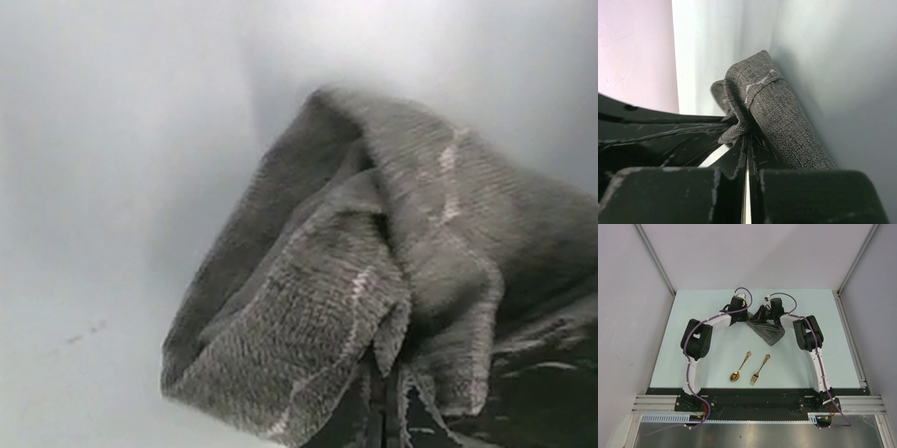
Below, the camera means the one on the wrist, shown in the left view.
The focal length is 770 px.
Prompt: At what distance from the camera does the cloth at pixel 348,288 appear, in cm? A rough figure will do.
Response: 13 centimeters.

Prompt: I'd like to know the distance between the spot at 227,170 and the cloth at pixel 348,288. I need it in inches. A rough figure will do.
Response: 2 inches.

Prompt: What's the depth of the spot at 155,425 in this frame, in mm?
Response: 164 millimeters.

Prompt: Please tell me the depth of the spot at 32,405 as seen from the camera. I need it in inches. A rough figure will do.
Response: 6 inches.

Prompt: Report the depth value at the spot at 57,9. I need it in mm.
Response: 159 millimeters.

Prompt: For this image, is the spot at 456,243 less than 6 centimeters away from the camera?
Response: No.

